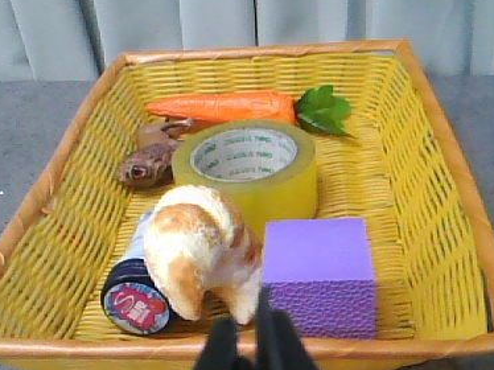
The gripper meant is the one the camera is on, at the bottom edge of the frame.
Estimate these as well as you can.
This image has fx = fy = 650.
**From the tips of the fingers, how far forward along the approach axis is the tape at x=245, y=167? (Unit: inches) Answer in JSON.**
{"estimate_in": 15.8}

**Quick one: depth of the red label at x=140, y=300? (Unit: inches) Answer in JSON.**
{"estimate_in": 15.1}

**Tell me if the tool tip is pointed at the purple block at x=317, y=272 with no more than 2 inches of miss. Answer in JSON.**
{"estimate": false}

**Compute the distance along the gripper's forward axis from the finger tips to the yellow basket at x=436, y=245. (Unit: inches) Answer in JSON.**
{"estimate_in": 10.9}

